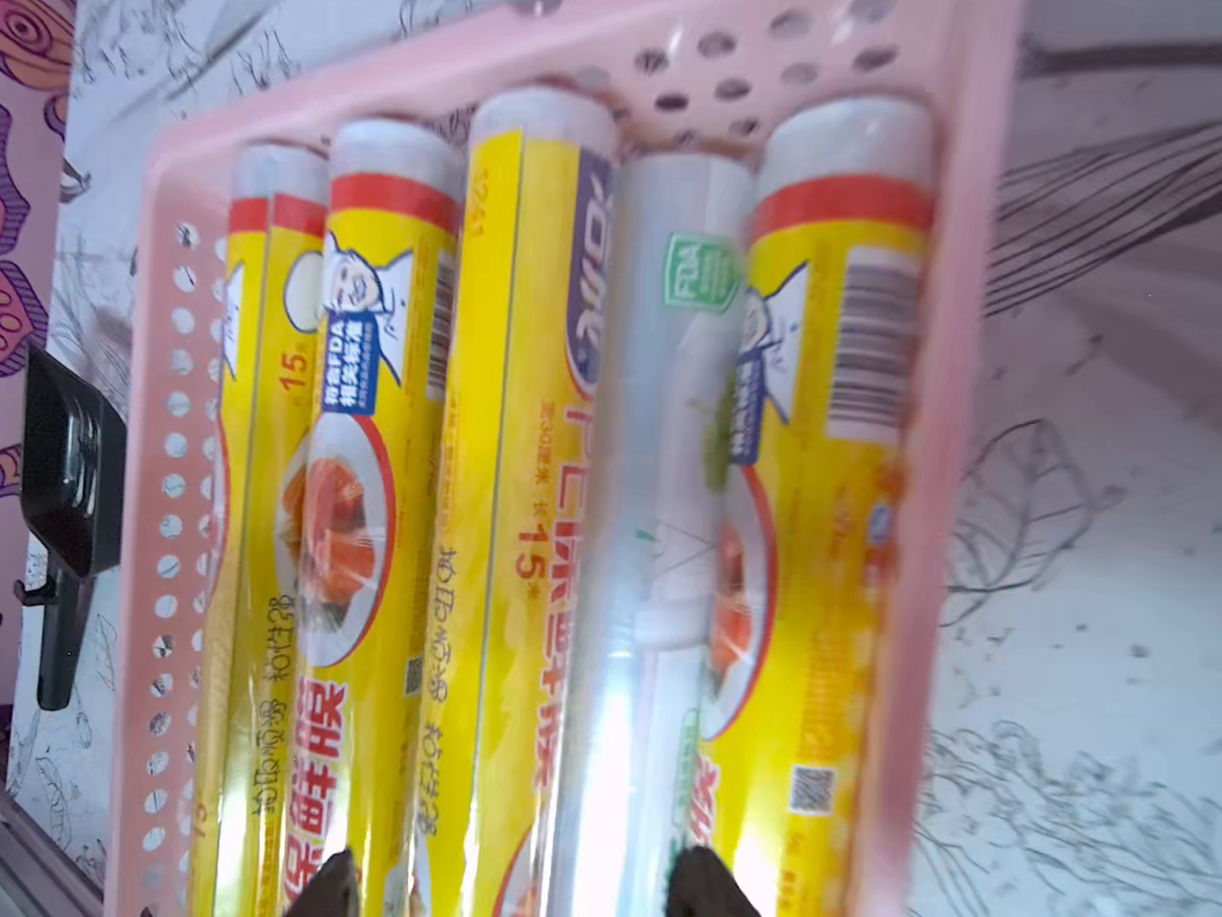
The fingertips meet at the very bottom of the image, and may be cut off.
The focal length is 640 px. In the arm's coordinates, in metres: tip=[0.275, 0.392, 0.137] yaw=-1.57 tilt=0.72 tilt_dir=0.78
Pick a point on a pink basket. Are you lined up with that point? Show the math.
Pink basket: pixel (712, 52)
Spot straight below the gripper: (692, 740)
Gap right in the picture: about 0.012 m
Gap up in the picture: about 0.152 m
Picture right, in the arm's axes = (cos(yaw), sin(yaw)) = (cos(-1.57), sin(-1.57)) = (0.001, -1.000)
Picture up, in the arm's axes = (-sin(yaw), cos(yaw)) = (1.000, 0.001)
Move = gap right * picture right + gap up * picture up = 0.012 * (0.001, -1.000) + 0.152 * (1.000, 0.001) = (0.152, -0.012) m
New position = tip + move = (0.275, 0.392) + (0.152, -0.012) = (0.427, 0.380) m
Length of the move = sqrt(0.152^2 + (-0.012)^2) = 0.152 m
Lined up (within 0.02 m)? 0.152 >= 0.02, so no
